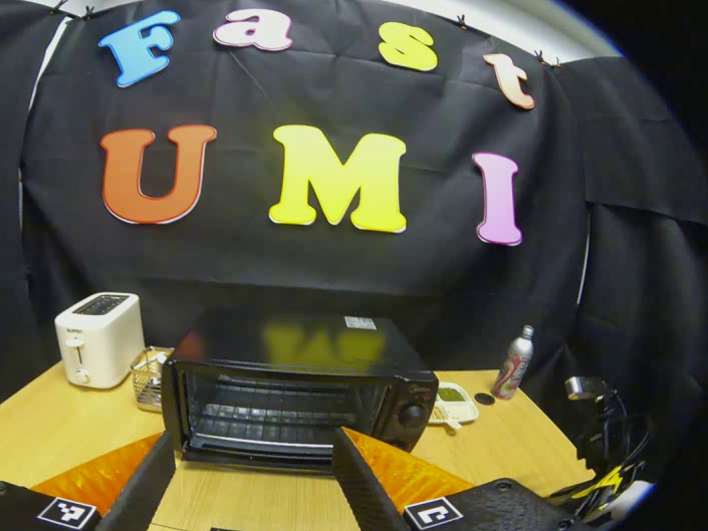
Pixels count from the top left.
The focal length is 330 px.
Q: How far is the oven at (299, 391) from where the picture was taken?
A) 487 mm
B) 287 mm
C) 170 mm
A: A
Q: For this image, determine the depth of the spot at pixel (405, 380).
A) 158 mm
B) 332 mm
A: B
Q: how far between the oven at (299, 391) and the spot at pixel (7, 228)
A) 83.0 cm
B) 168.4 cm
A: A
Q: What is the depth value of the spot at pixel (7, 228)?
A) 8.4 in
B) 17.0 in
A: B
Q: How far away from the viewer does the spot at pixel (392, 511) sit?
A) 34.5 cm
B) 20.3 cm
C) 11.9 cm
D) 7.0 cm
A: D
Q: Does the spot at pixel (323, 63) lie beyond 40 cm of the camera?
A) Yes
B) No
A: A
